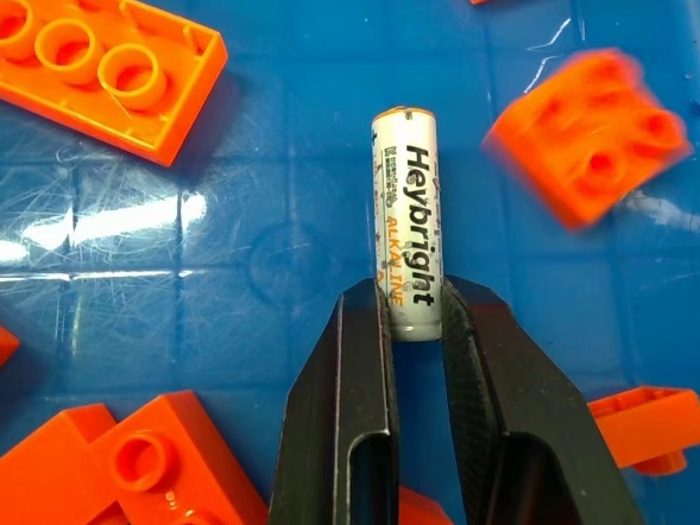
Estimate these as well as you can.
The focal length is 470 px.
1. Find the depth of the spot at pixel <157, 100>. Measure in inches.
About 4.2 in.
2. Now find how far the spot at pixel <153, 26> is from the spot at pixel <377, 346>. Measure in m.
About 0.090 m.
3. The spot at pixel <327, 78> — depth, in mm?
About 121 mm.
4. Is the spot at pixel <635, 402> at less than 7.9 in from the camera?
Yes.
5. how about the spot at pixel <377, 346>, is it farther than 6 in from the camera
No.
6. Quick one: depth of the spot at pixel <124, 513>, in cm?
About 8.8 cm.
